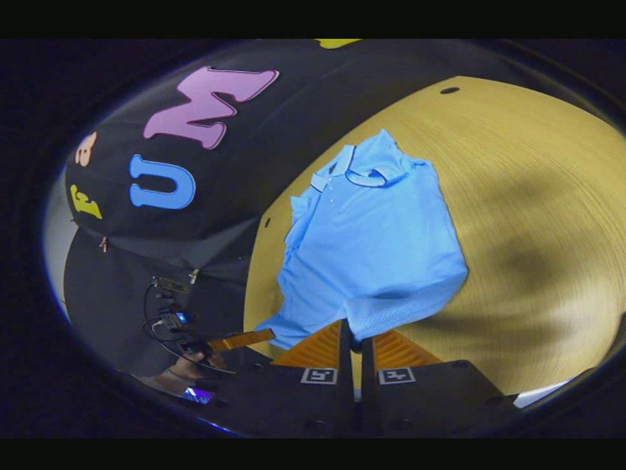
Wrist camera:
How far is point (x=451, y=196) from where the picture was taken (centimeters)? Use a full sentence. In this image, the depth of point (x=451, y=196) is roughly 20.7 centimeters.
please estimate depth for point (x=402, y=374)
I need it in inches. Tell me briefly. The camera is separated from point (x=402, y=374) by 2.3 inches.
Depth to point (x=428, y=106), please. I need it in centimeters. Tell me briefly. Point (x=428, y=106) has a depth from the camera of 31.3 centimeters.
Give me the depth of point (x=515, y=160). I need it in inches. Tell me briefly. Point (x=515, y=160) is at a depth of 5.4 inches.
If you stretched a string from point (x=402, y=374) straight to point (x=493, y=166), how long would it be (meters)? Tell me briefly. The estimated distance from point (x=493, y=166) to point (x=402, y=374) is 0.261 meters.
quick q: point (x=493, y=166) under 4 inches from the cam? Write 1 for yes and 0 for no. 0
